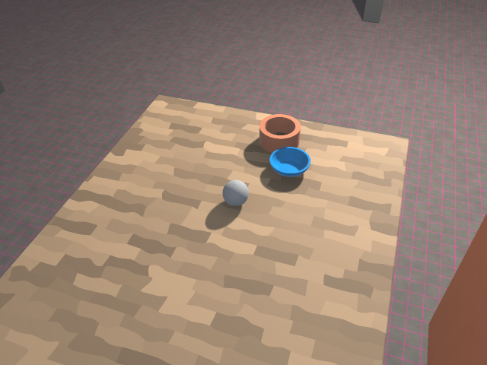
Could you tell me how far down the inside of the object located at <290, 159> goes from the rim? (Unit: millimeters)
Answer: 25 mm
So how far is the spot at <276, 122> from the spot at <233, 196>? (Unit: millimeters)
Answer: 294 mm
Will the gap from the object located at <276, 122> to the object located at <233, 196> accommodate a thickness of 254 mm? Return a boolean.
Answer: False
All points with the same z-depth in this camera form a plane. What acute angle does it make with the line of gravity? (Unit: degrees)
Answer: 44°
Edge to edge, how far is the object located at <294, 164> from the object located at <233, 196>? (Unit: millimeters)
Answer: 89 mm
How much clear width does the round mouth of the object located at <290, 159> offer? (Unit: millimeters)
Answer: 85 mm
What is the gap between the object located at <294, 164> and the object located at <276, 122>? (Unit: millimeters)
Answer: 10 mm
